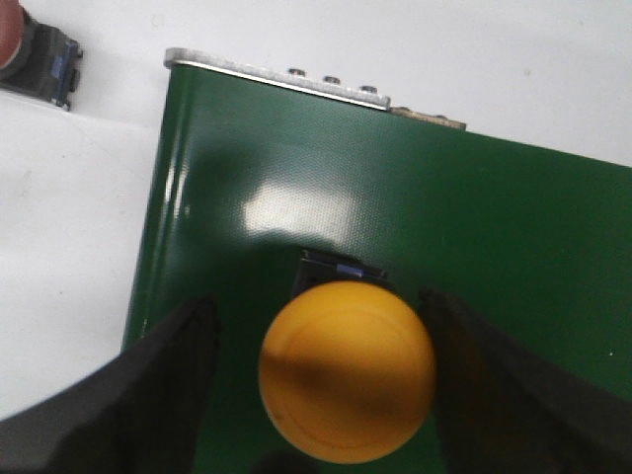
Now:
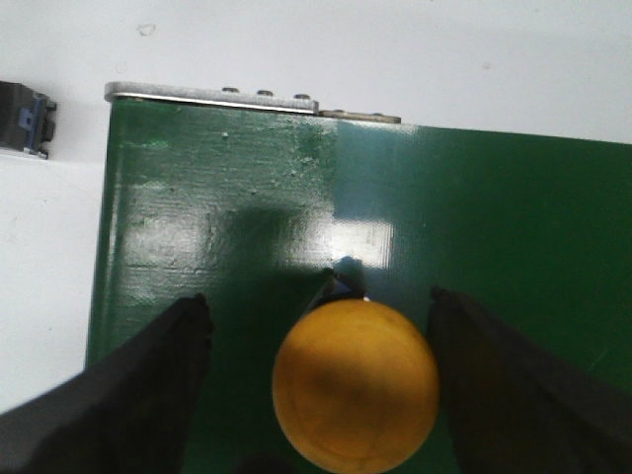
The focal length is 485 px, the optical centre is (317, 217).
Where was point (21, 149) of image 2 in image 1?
[48, 100]
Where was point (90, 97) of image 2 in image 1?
[121, 48]
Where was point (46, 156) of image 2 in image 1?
[68, 108]
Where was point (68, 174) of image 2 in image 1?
[91, 130]
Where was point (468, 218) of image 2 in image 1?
[515, 231]
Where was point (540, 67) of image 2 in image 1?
[575, 80]
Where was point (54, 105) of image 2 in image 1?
[82, 52]
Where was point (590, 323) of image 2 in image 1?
[607, 340]
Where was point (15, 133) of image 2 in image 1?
[47, 83]
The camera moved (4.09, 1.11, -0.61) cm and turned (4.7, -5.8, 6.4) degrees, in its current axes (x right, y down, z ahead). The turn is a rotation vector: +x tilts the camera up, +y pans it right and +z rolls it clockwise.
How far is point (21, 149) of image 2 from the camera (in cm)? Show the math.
Match in image 1: (48, 100)
Lens distortion: small
Corrected for the turn = (48, 100) rotated by (-4.7, 5.8, -6.4) degrees = (104, 172)
Shift in x = 104 - 21 = 83 px
Pixels from centre = 104 - 317 = -213 px
Depth = (focal length × move right - pixels from centre × move ahead) / shift = (485 × 4.09 - (-213) × (-0.61)) / 83 = (1983.65 - 129.93) / 83 = 1853.72 / 83 = 22.3 cm
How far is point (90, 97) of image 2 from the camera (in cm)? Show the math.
Match in image 1: (121, 48)
Lens distortion: small
Corrected for the turn = (121, 48) rotated by (-4.7, 5.8, -6.4) degrees = (165, 115)
Shift in x = 165 - 90 = 75 px
Pixels from centre = 165 - 317 = -152 px
Depth = (focal length × move right - pixels from centre × move ahead) / shift = (485 × 4.09 - (-152) × (-0.61)) / 75 = (1983.65 - 92.72) / 75 = 1890.93 / 75 = 25.2 cm
